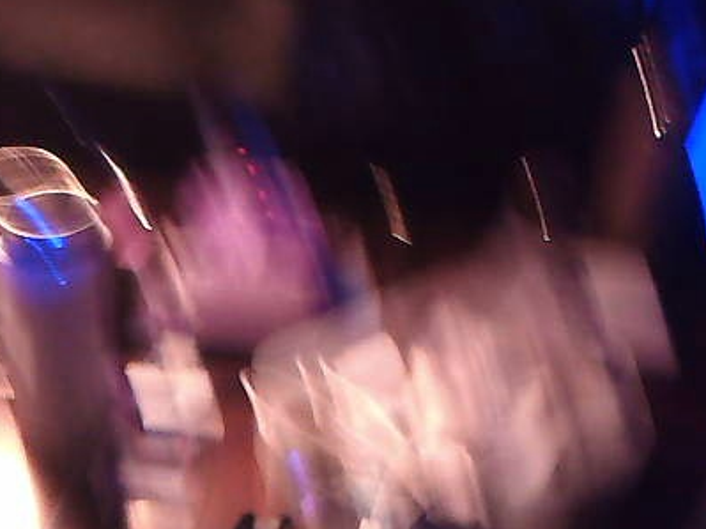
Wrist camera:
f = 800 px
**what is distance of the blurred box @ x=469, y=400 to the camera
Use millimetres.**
516 mm

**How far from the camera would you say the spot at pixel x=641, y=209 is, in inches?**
29.2 in

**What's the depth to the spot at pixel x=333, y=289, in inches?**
27.8 in

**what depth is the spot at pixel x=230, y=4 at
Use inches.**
28.2 in

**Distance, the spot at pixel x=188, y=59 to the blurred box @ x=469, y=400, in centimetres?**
43.6 cm

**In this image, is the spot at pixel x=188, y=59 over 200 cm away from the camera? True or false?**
false

